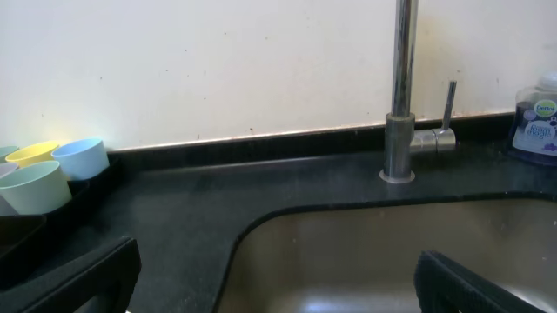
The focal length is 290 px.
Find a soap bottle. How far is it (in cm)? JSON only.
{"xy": [533, 140], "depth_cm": 39.1}
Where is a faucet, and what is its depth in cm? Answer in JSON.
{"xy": [406, 142], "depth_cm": 37.6}
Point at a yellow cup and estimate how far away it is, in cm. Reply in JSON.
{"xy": [33, 153], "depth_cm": 53.3}
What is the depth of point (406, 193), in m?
0.358
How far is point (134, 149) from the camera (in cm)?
53.8
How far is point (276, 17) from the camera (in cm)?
43.8
